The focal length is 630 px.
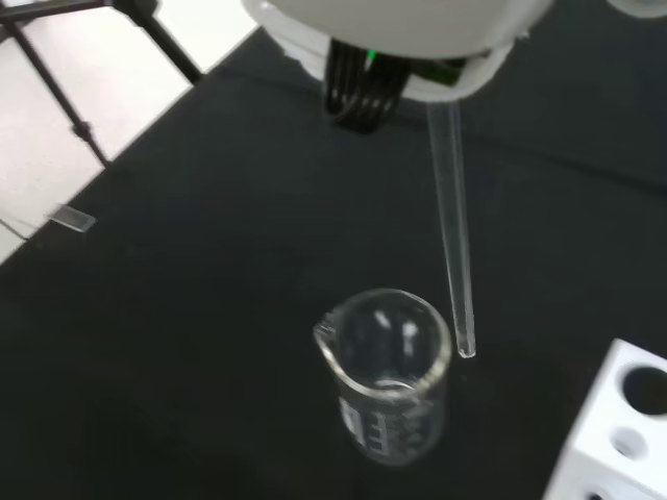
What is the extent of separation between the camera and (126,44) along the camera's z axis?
2077mm

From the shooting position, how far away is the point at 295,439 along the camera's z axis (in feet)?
1.388

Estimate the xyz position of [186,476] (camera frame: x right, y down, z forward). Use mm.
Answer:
(-97, 146, 414)

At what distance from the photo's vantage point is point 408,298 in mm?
368

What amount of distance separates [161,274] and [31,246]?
13.0 centimetres

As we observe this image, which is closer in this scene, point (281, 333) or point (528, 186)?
point (281, 333)

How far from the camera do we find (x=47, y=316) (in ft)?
1.685

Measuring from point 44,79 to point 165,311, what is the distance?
2.628ft

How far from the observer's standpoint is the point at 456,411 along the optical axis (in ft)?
1.391

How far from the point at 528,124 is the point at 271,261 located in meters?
0.280

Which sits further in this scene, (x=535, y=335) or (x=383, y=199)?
(x=383, y=199)

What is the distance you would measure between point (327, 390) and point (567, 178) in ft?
0.925

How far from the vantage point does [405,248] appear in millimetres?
521

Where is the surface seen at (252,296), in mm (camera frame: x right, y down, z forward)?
(-67, 36, 505)

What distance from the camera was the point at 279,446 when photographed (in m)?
0.421

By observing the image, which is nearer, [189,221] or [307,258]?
[307,258]

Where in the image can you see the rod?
[451, 224]

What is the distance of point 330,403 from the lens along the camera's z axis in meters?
0.437
